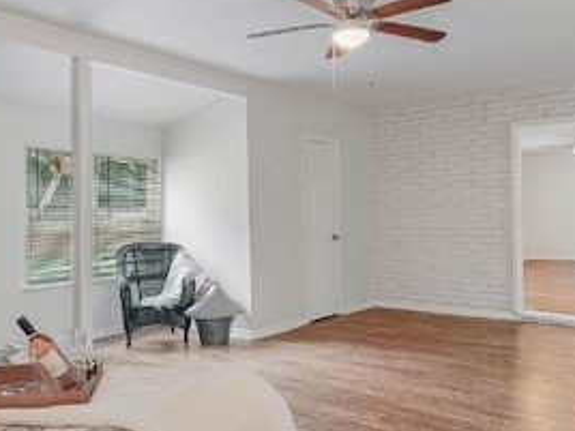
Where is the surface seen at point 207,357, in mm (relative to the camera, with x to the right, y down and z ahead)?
(-691, 1180, 4982)

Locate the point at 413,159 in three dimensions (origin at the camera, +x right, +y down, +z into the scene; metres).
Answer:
(1.45, -0.67, 7.17)

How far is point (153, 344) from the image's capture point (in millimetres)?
5532

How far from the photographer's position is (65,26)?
12.7ft

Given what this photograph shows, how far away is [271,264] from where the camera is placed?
19.4ft

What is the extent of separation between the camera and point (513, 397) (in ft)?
12.7

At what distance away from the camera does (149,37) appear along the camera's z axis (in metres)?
4.20

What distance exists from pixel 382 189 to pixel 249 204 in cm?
232

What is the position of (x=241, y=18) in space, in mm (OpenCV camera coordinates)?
(-315, -1292, 3870)

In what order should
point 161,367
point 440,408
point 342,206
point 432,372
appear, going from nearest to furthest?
point 161,367 → point 440,408 → point 432,372 → point 342,206

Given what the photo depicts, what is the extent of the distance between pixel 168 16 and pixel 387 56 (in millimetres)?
1980

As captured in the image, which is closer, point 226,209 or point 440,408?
point 440,408

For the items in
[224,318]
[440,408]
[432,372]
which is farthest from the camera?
[224,318]

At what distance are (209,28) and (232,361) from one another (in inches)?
101

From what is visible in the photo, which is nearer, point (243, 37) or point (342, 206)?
point (243, 37)

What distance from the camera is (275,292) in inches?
235

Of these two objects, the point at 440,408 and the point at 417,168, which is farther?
the point at 417,168

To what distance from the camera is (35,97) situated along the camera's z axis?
199 inches

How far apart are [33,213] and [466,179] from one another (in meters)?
4.56

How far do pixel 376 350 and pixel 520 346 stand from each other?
1.24m

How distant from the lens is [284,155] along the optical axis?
20.1 ft

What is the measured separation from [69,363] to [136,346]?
361 cm

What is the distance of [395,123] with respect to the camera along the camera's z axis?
7.30 m
